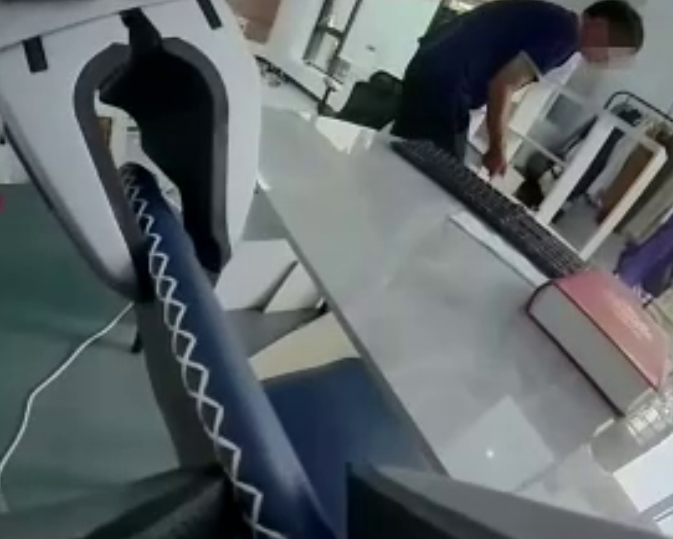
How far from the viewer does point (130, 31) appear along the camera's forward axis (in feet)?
0.38

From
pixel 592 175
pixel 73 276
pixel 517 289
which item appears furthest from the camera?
pixel 592 175

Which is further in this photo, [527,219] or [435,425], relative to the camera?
[527,219]

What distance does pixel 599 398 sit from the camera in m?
0.38

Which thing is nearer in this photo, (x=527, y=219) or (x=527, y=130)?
(x=527, y=219)

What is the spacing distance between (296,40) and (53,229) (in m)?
5.41

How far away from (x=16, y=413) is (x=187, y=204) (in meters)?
0.97

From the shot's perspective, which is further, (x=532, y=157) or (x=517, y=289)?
(x=532, y=157)

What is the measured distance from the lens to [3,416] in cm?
66.7

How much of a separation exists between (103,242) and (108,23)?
7.6 cm

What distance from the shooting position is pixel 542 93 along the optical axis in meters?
1.92

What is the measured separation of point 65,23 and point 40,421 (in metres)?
1.00

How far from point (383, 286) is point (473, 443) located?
161mm

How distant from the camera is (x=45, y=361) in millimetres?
826

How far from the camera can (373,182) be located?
575 mm

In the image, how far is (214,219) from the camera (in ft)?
0.47

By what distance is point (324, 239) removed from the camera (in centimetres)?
38.1

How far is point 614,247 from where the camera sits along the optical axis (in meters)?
2.65

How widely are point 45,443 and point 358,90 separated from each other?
296.7 cm

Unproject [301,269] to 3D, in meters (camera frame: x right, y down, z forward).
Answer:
(-0.110, 0.000, 1.194)

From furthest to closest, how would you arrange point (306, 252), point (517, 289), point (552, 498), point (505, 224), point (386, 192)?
point (505, 224) > point (386, 192) > point (517, 289) > point (306, 252) > point (552, 498)

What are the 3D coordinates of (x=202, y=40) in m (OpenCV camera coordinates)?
(-0.049, -0.089, 0.126)

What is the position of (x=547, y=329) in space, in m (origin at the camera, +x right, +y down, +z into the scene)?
(0.256, 0.070, 0.429)
